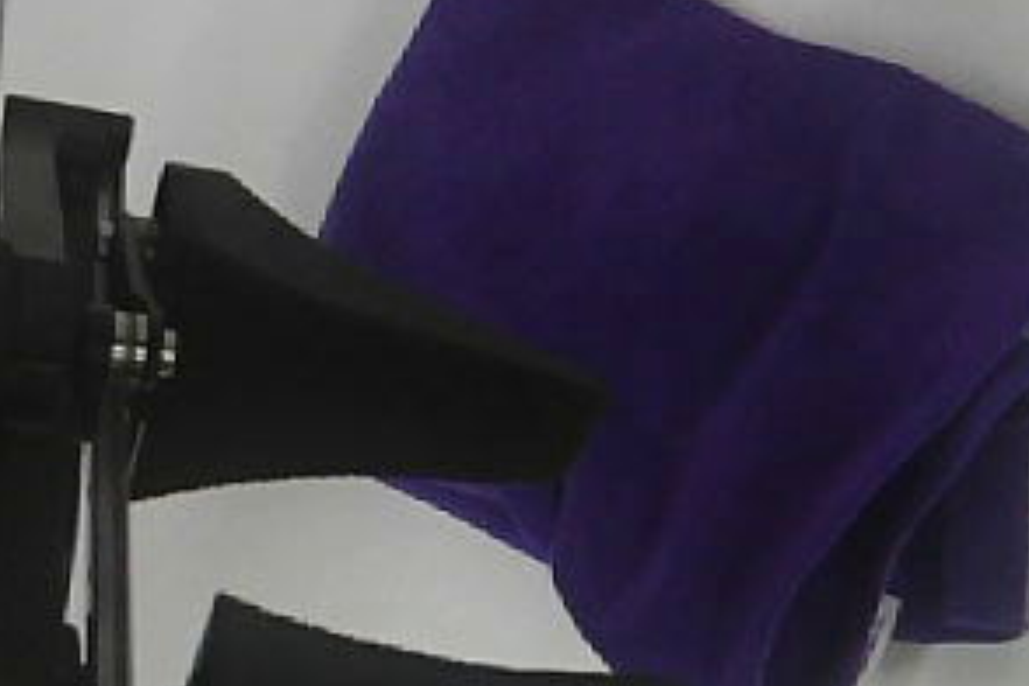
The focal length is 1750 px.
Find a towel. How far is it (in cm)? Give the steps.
Position in the image: (743, 358)
Opposite edges: (574, 620), (856, 53)
Apparent size = √((856 − 574)² + (620 − 53)²) = 633 px
Real size ≈ 14.2 cm
Distance from the camera = focal length × real size ÷ apparent size = 1750 × 14.2 ÷ 633 = 39.3 cm
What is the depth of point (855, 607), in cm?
37.1
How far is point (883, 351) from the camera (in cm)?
37.6
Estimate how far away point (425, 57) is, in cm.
41.4
